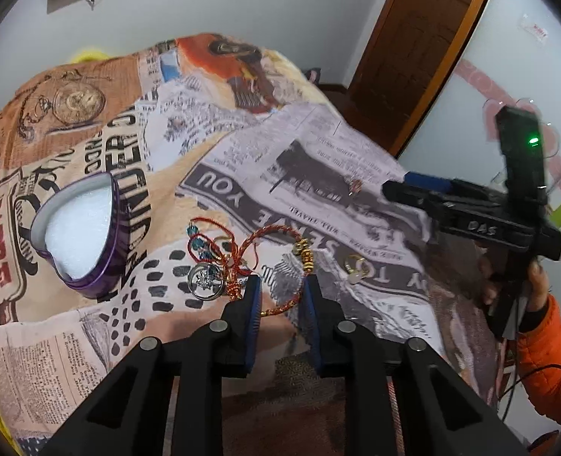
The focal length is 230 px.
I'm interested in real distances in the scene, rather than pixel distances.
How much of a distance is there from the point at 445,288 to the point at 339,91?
89.57 inches

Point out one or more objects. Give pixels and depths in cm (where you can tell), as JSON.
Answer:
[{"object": "silver ring", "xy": [206, 281]}, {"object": "purple heart-shaped box", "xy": [79, 241]}, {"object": "door", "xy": [415, 56], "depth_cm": 116.5}, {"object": "gold ring", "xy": [356, 268]}]

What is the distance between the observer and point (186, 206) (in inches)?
6.17

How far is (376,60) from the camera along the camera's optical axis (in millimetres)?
1452

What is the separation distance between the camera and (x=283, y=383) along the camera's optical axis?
9.3cm

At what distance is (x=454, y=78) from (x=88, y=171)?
128.9 cm

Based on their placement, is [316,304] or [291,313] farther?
[291,313]

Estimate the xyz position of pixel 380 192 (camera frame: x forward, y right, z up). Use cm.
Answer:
(24.7, 11.4, 4.0)

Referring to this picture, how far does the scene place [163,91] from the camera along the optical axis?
0.949 feet

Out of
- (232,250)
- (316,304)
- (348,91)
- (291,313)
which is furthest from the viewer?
(348,91)

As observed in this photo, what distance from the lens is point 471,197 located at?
0.17m

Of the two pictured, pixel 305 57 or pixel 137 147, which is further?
pixel 305 57

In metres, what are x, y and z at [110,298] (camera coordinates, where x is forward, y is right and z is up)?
(0.138, -0.131, -0.055)

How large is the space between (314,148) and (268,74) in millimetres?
361

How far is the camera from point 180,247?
139mm

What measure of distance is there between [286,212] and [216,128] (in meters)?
0.12

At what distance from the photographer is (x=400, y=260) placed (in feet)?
0.54

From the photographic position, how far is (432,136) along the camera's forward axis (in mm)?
921
